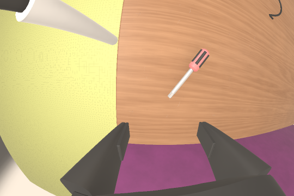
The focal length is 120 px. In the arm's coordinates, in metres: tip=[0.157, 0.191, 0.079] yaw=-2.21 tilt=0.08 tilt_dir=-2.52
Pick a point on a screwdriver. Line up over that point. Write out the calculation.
Screwdriver: at (192, 67)
Where the gripper would land: (154, 95)
Offset right in the picture ≈ 0.057 m
Offset up in the picture ≈ 0.049 m
Picture right, in the arm's axes = (cos(yaw), sin(yaw)) = (cos(-2.21), sin(-2.21)) = (-0.597, -0.803)
Picture up, in the arm's axes = (-sin(yaw), cos(yaw)) = (0.803, -0.597)
Move = offset right · picture right + offset up · picture up = 0.057 · (-0.597, -0.803) + 0.049 · (0.803, -0.597) = (0.005, -0.075) m
New position = tip + move = (0.157, 0.191) + (0.005, -0.075) = (0.162, 0.116) m
Distance to move = √(0.005² + (-0.075)²) = 0.075 m
Lined up already (within 0.02 m)? 0.075 ≥ 0.02, so no
